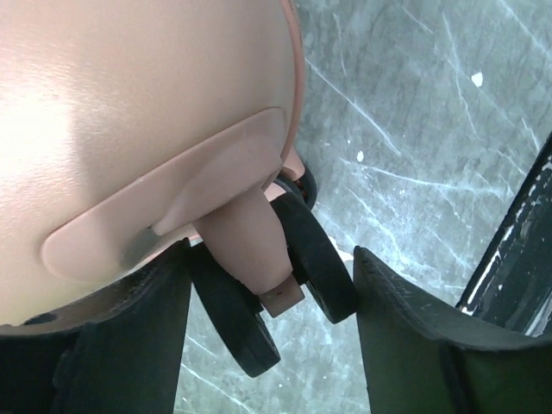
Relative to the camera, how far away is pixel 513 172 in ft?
0.967

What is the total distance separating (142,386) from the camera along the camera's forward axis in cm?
9.1

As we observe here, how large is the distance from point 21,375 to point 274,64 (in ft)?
0.288

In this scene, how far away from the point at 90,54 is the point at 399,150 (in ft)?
0.849

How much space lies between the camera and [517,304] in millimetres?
320

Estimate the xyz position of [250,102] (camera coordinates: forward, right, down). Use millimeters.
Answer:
(102, -7, -28)

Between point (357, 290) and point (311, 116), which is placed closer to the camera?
point (357, 290)

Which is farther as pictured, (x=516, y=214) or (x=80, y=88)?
(x=516, y=214)

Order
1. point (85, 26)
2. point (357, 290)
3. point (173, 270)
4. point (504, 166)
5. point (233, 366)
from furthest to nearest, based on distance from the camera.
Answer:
point (233, 366) > point (504, 166) > point (357, 290) > point (173, 270) > point (85, 26)

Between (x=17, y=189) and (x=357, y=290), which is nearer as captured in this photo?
(x=17, y=189)

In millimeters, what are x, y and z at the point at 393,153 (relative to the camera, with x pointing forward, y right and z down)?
(299, 96, -44)

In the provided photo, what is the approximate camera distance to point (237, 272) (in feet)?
0.399

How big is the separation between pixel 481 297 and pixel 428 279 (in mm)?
51

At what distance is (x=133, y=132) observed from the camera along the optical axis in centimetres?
9.1

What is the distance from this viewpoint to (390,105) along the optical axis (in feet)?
0.954

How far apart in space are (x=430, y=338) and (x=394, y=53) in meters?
0.266

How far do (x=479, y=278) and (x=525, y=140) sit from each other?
12.2 centimetres

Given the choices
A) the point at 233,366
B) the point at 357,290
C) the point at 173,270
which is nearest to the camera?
the point at 173,270

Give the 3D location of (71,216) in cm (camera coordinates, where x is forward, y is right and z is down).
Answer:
(9.6, -5.2, 0.3)

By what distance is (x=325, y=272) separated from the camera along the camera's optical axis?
12.6cm

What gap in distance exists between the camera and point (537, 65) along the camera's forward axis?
274 mm

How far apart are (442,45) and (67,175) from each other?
11.06 inches

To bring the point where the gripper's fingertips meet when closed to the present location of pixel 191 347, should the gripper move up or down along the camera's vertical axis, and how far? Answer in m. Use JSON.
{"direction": "down", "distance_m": 0.116}

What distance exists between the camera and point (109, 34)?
0.082 m

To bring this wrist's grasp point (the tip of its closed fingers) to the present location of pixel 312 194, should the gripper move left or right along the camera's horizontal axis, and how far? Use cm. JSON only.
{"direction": "right", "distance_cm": 3.0}

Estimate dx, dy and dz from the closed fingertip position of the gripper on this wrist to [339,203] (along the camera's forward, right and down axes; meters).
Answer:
(0.164, 0.053, -0.021)

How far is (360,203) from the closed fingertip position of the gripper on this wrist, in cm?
17.9
